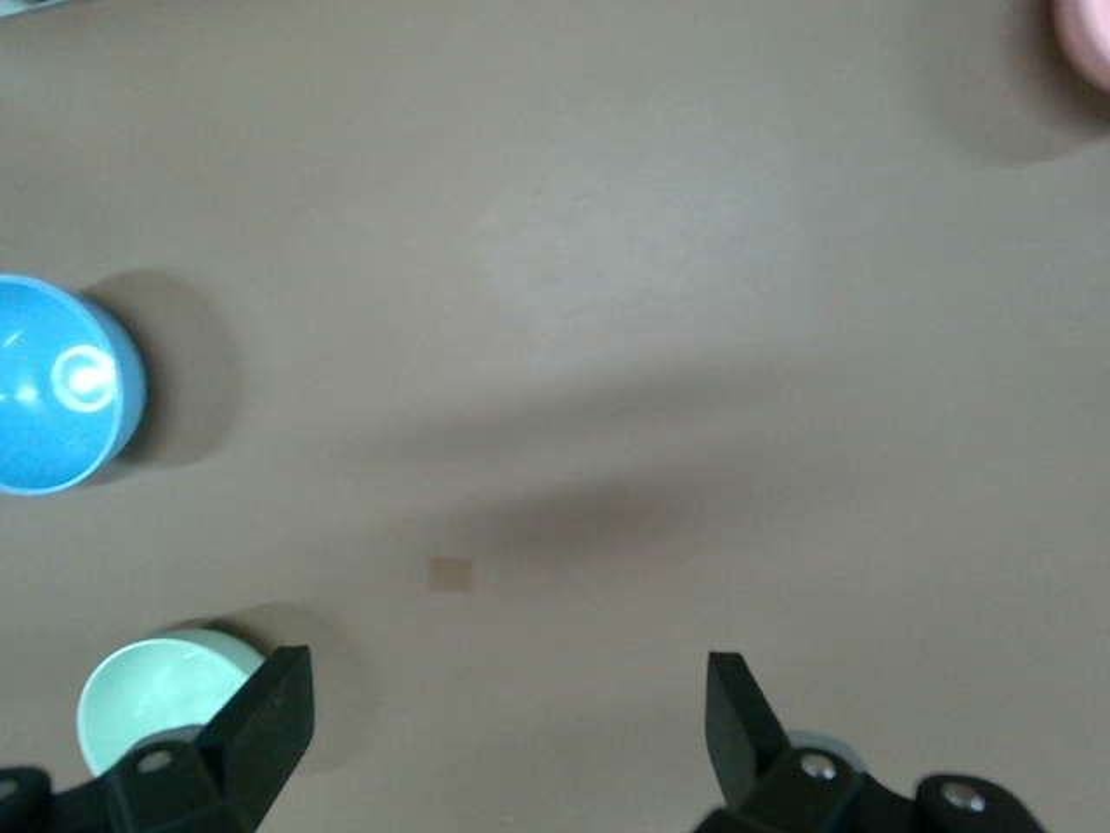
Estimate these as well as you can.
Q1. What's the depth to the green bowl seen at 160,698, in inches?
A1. 19.2 in or so.

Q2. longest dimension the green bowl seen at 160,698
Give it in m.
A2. Somewhere around 0.132 m.

